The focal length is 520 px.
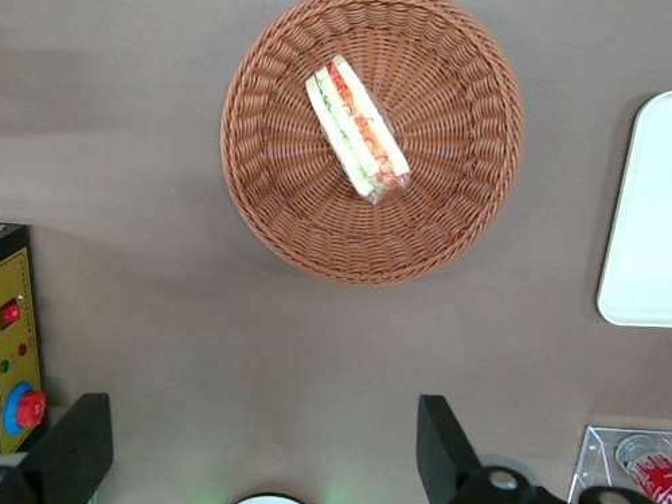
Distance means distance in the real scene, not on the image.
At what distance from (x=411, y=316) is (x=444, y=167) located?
18.4cm

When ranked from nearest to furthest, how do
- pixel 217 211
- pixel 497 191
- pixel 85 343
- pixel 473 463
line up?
pixel 473 463, pixel 497 191, pixel 217 211, pixel 85 343

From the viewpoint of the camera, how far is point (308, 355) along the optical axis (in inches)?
25.58

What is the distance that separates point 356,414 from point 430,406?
566 mm

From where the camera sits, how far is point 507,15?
0.52m

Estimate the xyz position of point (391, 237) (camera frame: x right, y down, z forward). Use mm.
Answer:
(61, -17, 581)

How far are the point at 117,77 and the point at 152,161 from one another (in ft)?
0.31

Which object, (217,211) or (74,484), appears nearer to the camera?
(74,484)

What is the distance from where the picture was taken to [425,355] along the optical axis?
65.2 cm

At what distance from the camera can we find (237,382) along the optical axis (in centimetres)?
66.1

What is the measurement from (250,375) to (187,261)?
0.17 metres

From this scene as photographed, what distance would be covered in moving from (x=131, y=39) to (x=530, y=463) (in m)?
0.71

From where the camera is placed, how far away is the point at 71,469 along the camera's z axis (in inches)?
4.78

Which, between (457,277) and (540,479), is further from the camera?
(540,479)

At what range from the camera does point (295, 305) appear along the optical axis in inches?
24.68

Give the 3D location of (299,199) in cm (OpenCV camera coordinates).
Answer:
(-4.1, -5.8, 56.9)

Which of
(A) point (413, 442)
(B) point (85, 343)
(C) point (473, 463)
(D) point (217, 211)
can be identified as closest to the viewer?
(C) point (473, 463)

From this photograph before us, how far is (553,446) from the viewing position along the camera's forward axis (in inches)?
27.53

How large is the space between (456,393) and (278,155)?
1.217 feet

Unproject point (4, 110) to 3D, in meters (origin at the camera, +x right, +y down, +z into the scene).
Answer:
(-0.362, -0.154, 0.543)

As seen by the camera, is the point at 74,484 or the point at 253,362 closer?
the point at 74,484

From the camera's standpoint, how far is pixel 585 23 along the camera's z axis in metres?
0.53

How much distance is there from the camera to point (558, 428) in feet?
2.26
